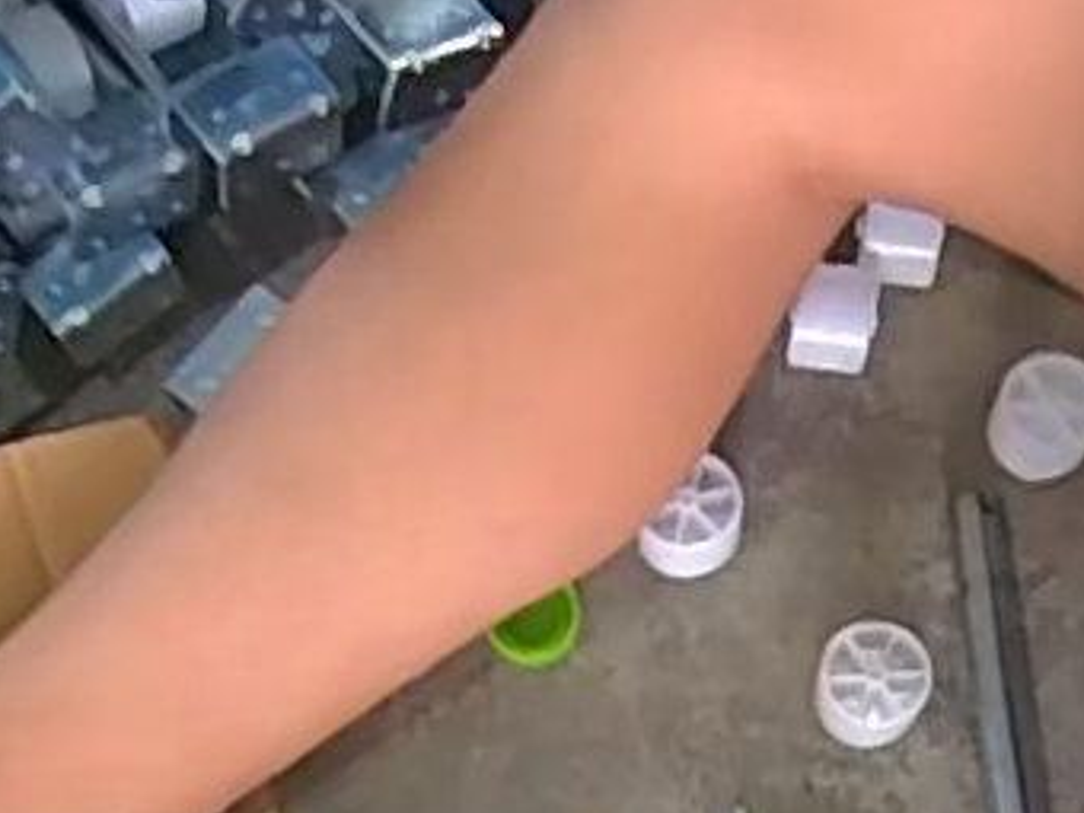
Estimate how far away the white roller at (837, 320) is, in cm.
60.1
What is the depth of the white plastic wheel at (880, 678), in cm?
57.0
